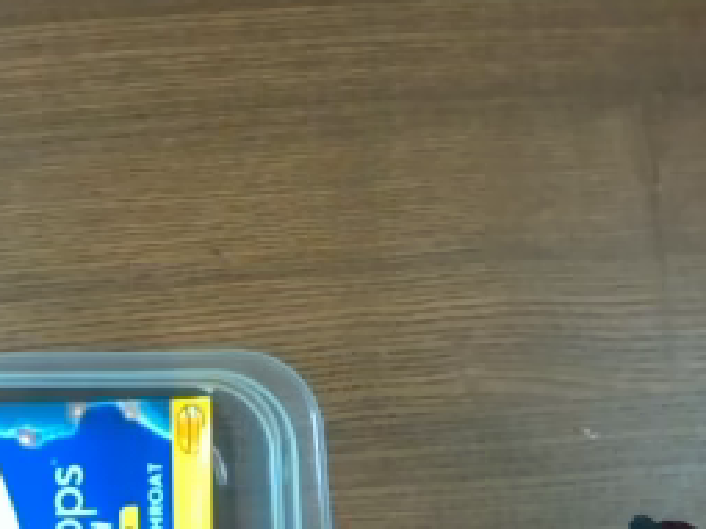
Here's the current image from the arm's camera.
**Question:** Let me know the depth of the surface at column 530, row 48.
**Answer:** 346 mm.

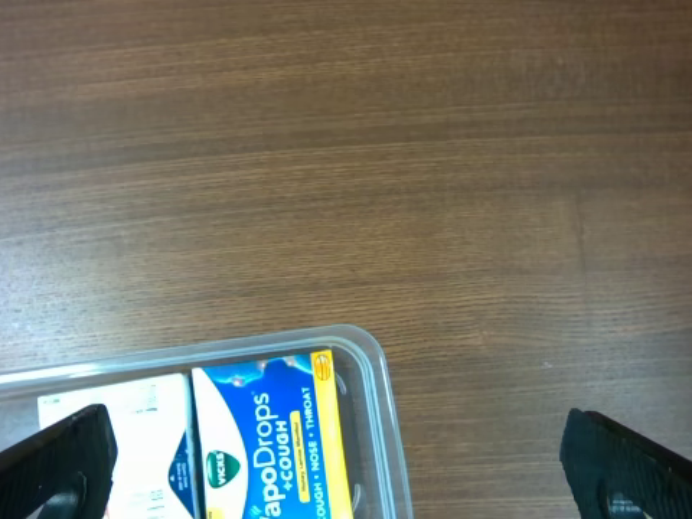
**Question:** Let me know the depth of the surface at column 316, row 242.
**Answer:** 320 mm.

